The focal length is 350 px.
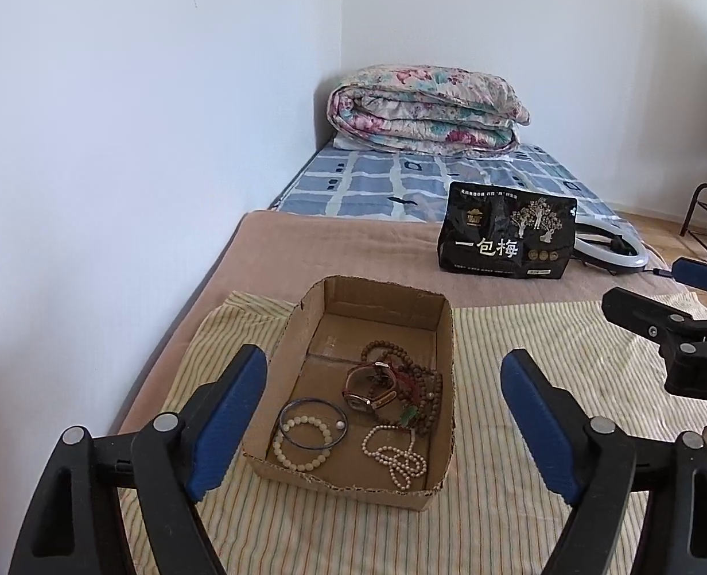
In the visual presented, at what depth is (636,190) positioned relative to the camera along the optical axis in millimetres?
1593

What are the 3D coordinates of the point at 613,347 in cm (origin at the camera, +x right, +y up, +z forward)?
(38.2, -9.9, 41.8)

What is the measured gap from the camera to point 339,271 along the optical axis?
58.2 centimetres

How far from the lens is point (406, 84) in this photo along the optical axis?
1060 millimetres

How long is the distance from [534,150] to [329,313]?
4.789 feet

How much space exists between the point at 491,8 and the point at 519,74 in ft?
1.210

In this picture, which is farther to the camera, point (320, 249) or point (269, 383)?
point (320, 249)

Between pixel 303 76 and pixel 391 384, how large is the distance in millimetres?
965

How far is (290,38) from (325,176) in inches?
16.79

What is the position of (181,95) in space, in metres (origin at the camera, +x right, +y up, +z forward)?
(-0.252, 0.264, 0.408)

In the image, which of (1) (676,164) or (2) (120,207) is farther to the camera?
(1) (676,164)

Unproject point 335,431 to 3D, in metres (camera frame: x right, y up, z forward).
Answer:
(-0.020, -0.147, 0.343)

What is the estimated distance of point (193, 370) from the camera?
15.55 inches

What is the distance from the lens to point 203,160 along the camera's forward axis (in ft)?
1.674

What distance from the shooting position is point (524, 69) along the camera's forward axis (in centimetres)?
134.4

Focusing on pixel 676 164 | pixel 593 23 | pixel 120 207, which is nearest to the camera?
pixel 120 207

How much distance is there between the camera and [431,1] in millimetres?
1217

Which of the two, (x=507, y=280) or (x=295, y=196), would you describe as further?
(x=295, y=196)

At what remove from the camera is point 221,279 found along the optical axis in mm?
550

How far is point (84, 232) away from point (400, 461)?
0.393 m

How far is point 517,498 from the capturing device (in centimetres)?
27.5

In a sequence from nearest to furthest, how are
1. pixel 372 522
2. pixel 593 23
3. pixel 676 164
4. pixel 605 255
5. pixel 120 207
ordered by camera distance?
1. pixel 372 522
2. pixel 120 207
3. pixel 605 255
4. pixel 593 23
5. pixel 676 164

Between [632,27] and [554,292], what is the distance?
1.846m
